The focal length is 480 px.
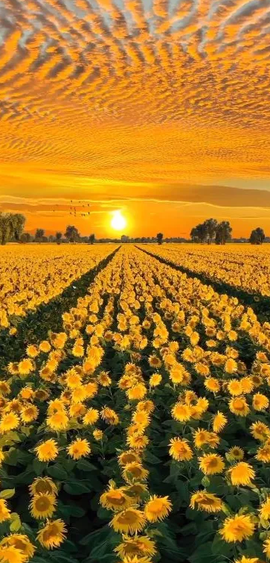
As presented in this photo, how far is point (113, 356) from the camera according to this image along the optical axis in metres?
9.23

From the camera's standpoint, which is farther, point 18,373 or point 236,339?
point 236,339

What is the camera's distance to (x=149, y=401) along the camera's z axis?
5398 mm

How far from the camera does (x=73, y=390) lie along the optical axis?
576cm

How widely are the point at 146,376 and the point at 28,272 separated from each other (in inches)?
793

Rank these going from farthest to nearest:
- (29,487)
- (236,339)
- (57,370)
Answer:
(236,339)
(57,370)
(29,487)

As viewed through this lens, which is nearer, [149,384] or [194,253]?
[149,384]

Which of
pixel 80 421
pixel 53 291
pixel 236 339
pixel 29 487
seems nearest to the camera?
pixel 29 487

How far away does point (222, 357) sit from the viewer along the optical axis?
7.21 metres

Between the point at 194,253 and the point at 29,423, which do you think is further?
the point at 194,253

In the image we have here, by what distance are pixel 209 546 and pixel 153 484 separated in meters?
1.30

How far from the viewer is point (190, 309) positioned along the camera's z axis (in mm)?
13015

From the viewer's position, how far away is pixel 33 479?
4502 mm

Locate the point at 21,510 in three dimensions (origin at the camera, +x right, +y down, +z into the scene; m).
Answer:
(-1.03, 2.07, 4.33)

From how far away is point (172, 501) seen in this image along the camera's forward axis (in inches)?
169

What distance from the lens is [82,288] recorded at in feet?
74.4

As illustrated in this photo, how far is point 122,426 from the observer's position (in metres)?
5.35

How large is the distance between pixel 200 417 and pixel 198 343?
17.1 ft

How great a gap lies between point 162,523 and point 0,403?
269 centimetres

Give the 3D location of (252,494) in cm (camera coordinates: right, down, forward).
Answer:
(90, 163, 365)

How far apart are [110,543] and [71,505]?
3.04ft

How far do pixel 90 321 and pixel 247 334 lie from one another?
3.90m

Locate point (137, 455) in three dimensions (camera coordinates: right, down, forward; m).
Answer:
(0.03, 1.55, 4.24)
